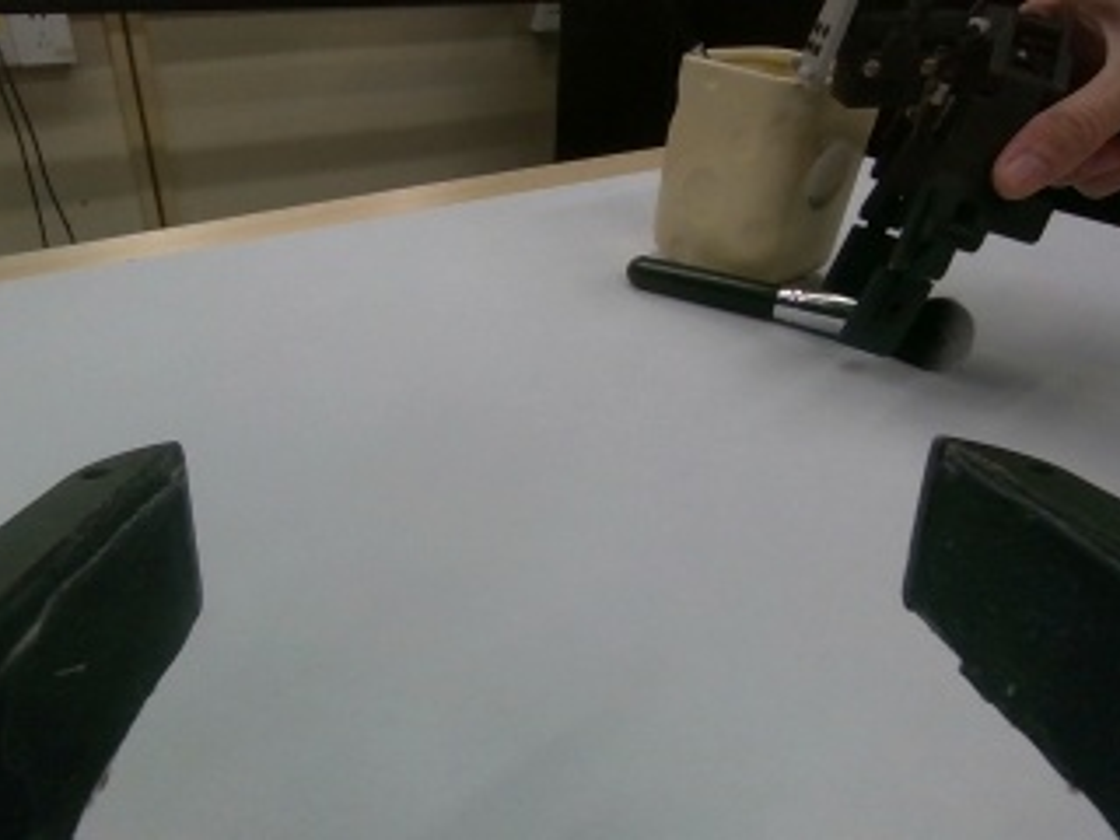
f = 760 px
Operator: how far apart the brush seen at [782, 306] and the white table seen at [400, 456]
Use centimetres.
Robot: 21.5 centimetres.
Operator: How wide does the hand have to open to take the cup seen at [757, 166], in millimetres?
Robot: 98 millimetres.
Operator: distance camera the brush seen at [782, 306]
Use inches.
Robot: 14.8 inches.
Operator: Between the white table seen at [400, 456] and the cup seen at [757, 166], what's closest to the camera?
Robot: The white table.
